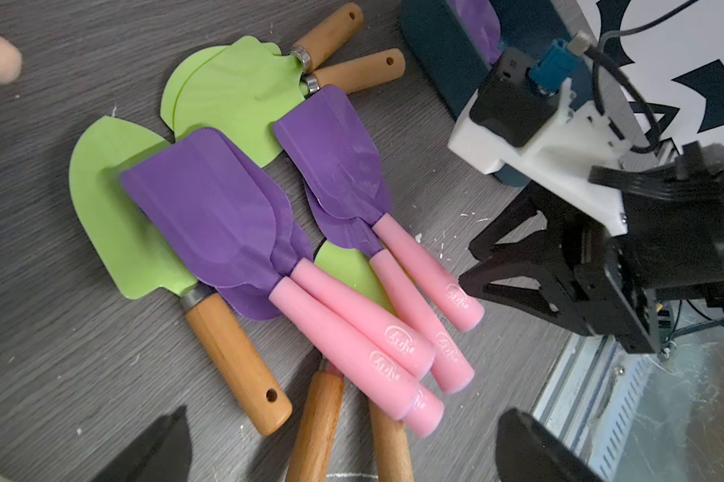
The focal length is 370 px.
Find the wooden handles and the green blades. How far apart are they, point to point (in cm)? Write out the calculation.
Wooden handles: pixel (237, 366), depth ≈ 20.5 cm
Green blades: pixel (115, 205), depth ≈ 20.1 cm
Difference in the image plane ≈ 10.5 cm
Depth difference = 20.5 - 20.1 = 0.4 cm
Straight-line distance = sqrt(difference in the image plane^2 + depth difference^2) = sqrt(10.5^2 + 0.4^2) = 10.5 cm
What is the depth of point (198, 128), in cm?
23.7
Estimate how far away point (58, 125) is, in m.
0.210
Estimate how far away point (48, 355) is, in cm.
18.8
